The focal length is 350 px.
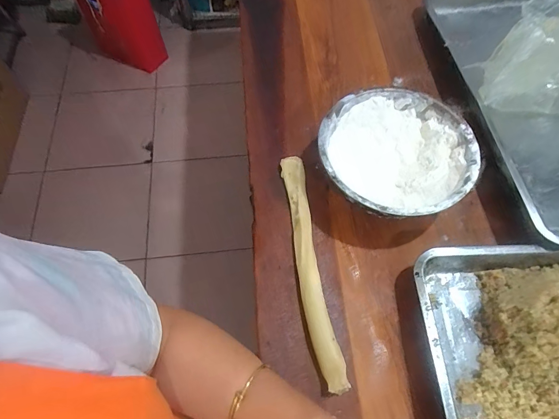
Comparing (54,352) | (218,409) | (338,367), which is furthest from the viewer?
(338,367)

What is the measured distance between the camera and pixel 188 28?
6.019 ft

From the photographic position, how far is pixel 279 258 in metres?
0.494

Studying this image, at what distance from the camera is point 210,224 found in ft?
4.189

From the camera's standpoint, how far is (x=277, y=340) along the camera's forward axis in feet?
1.458

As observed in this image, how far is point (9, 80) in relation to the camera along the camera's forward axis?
4.174 feet

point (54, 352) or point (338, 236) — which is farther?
point (338, 236)

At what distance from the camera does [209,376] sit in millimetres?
303

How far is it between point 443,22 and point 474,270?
57.3 centimetres

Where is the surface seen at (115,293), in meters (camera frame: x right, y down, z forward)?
(-0.132, 0.069, 0.276)

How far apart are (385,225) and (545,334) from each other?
235 millimetres

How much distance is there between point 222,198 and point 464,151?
0.978 m

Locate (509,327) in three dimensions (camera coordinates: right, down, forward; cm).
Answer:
(28.0, 14.5, 40.6)

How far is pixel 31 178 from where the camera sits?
143.8 cm

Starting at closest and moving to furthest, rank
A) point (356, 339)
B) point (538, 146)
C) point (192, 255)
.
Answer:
point (356, 339) < point (538, 146) < point (192, 255)

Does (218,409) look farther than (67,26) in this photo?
No

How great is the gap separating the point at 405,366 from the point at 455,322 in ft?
0.310

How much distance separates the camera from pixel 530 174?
21.69 inches

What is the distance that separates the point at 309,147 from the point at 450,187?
23.4 cm

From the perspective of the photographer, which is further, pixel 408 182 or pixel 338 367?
pixel 408 182

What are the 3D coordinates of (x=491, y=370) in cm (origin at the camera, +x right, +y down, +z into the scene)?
(26.0, 19.9, 40.3)

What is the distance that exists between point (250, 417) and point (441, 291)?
0.319m

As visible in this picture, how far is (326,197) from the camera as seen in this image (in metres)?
0.539
